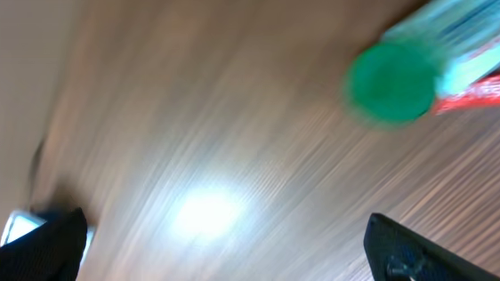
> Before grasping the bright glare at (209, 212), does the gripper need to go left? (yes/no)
Yes
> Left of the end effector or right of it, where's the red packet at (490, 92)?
right
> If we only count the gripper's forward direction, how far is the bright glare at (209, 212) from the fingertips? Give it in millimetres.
242
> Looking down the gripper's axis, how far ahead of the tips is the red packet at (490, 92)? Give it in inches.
6.5
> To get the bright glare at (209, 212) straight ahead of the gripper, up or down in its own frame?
down
